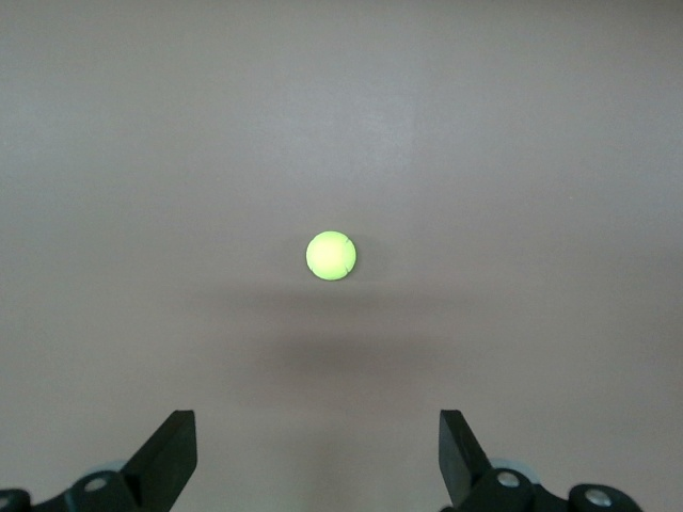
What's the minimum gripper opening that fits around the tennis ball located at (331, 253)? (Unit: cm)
6.5
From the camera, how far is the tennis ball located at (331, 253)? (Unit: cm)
53.7
